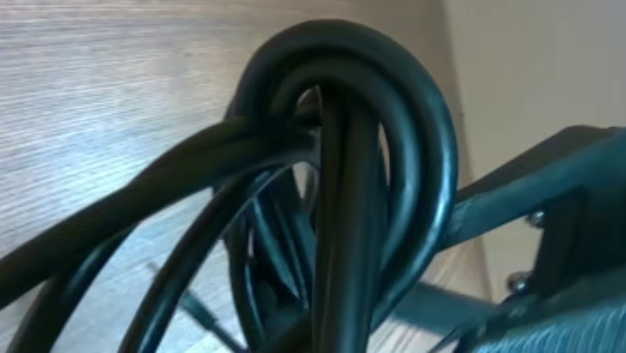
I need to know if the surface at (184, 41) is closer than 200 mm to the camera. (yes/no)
No.
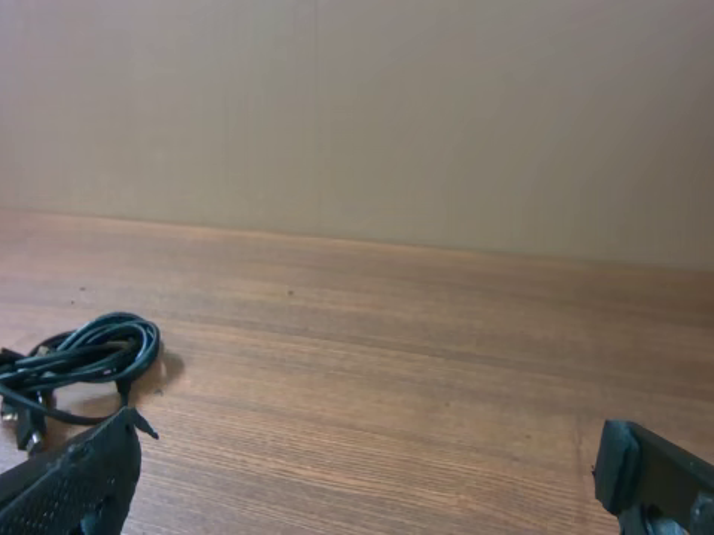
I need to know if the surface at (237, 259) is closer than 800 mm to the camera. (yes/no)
Yes.
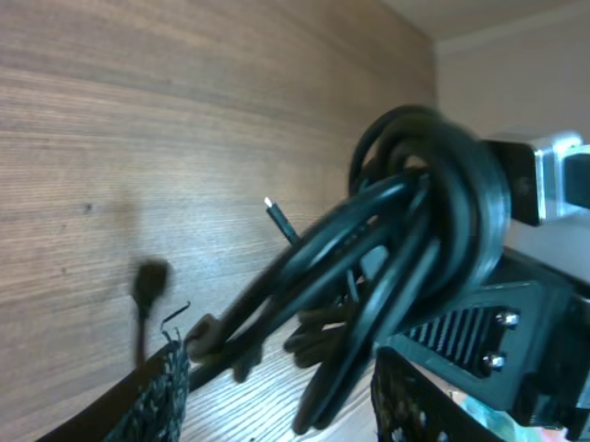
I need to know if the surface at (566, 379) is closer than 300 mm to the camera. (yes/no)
Yes.
